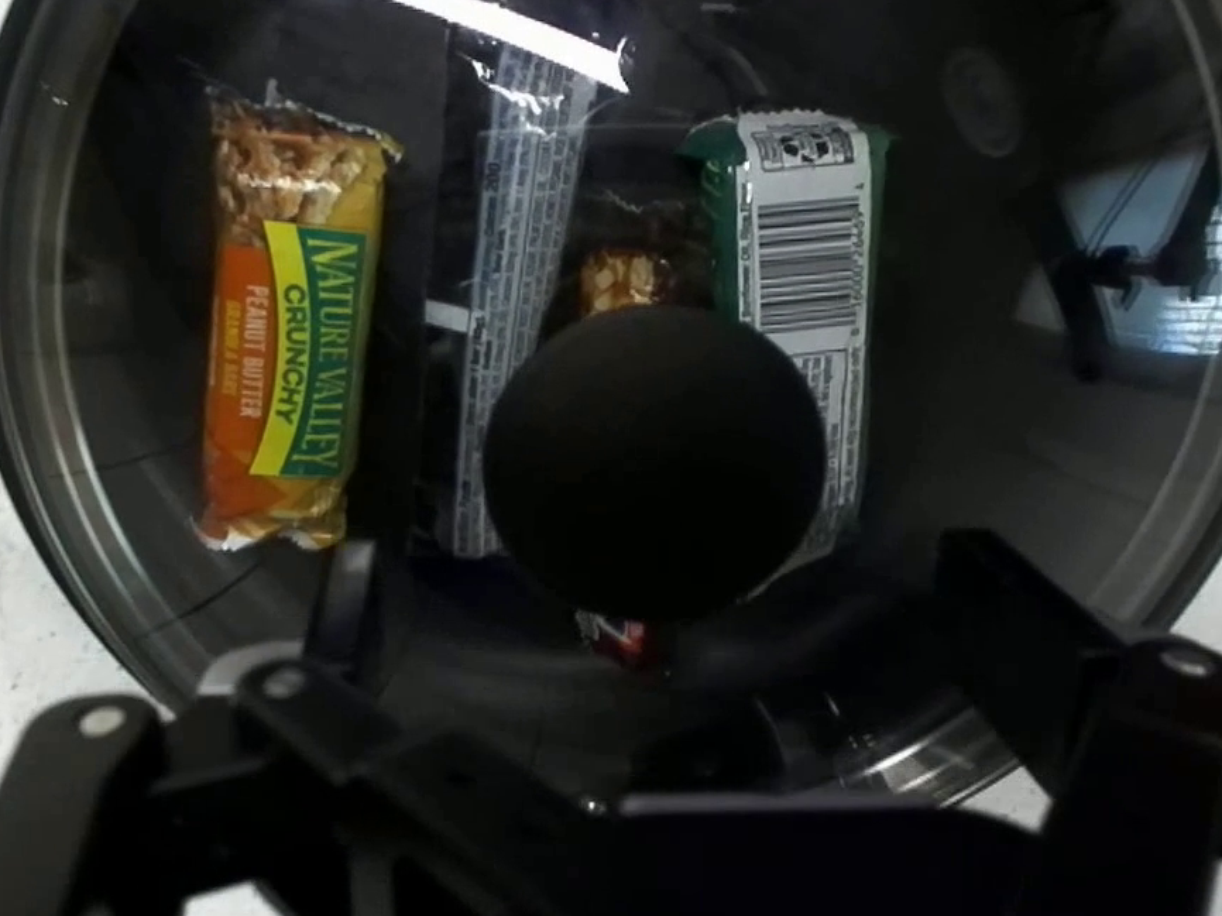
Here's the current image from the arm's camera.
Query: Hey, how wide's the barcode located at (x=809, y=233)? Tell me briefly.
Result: 2.6 cm wide.
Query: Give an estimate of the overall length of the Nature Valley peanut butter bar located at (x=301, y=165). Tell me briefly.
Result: Around 11.3 cm, longest side.
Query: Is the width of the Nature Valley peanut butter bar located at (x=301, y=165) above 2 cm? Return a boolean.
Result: true
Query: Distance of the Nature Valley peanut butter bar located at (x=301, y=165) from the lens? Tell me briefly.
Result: The depth is 24.7 cm.
